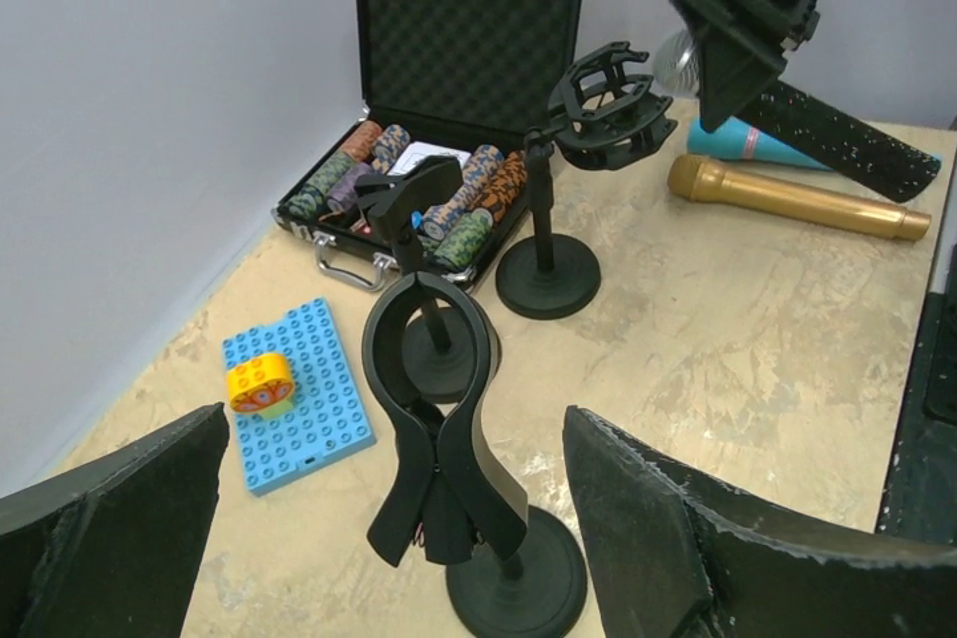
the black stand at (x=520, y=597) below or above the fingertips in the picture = below
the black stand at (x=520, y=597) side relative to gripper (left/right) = right
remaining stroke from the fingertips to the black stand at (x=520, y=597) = 2.0 in
